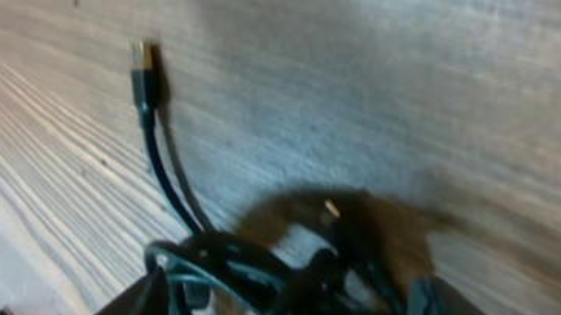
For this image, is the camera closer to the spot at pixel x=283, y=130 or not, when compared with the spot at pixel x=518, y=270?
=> no
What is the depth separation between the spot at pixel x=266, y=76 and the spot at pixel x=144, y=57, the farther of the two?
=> 4.5 cm
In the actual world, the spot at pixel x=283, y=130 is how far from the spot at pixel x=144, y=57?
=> 8.7 cm
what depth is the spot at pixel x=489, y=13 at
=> 13.1 cm
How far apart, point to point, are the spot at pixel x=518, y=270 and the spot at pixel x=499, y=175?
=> 2.8 cm
